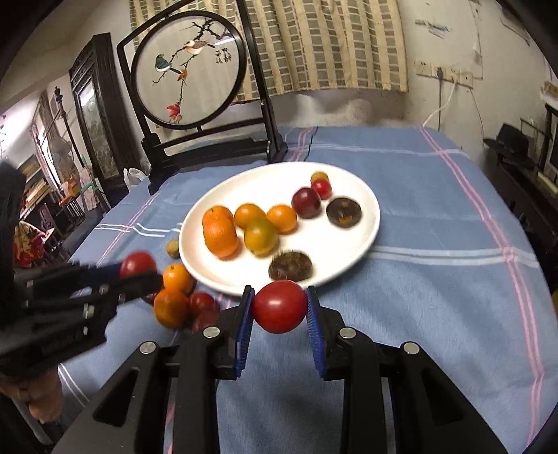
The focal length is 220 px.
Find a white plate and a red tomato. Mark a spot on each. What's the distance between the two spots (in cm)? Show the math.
White plate: pixel (332, 248), depth ≈ 23.7 cm
Red tomato: pixel (279, 306), depth ≈ 10.3 cm
Gap across the image ≈ 6.3 cm
Depth gap = 23.7 − 10.3 = 13.4 cm
Distance = √(gap across the image² + depth gap²) = √(6.3² + 13.4²) = 14.8 cm
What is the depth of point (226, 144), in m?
0.45
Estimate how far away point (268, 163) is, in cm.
40.4
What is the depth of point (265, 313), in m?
0.10
